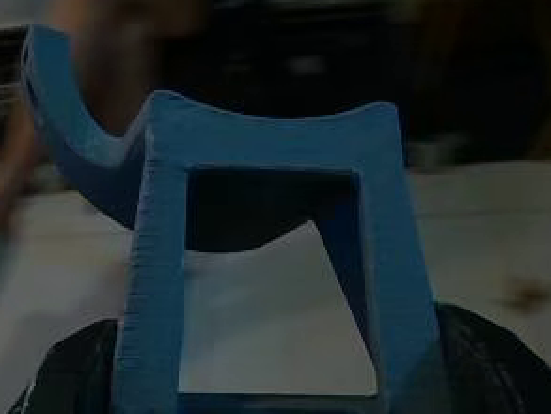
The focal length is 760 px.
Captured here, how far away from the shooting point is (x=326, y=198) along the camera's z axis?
0.108 m

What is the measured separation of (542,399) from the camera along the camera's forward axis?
8.0 cm

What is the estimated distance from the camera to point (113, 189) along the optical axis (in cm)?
11.4

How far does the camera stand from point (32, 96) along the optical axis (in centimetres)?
12.3

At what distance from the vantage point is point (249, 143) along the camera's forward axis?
104 millimetres

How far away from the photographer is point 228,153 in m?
0.102

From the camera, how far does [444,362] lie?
0.304ft

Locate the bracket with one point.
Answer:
(264, 332)

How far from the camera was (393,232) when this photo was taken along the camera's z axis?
100 millimetres

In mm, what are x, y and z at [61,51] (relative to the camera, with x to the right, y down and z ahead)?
(-36, -26, 127)

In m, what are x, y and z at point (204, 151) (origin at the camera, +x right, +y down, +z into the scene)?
(-0.010, -0.007, 0.102)
